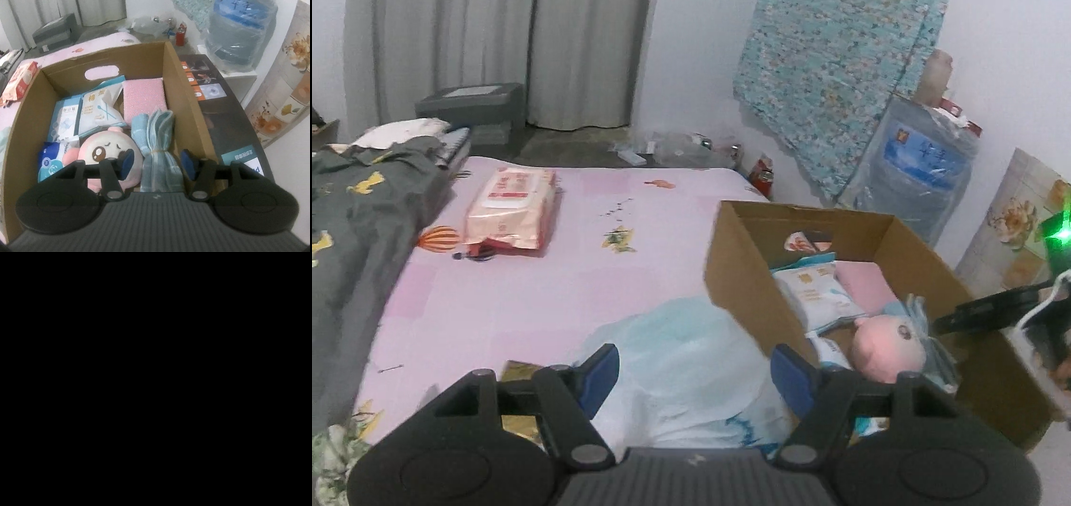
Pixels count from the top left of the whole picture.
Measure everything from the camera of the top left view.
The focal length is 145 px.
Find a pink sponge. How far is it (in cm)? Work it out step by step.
Location: (144, 97)
Edges: (123, 102), (164, 96)
Span in pixels = sqrt((164 - 123)**2 + (102 - 96)**2) = 41 px
Actual span ~ 7.9 cm
Depth = focal length * actual span / span in pixels = 145 * 7.9 / 41 = 27.9 cm
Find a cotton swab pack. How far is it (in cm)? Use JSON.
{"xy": [102, 108], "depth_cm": 24.5}
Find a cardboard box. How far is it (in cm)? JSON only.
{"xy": [186, 101], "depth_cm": 16.5}
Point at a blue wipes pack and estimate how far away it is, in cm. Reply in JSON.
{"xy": [51, 161], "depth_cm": 19.0}
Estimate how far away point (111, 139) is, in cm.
19.2
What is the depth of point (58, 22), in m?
1.096
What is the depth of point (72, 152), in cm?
19.1
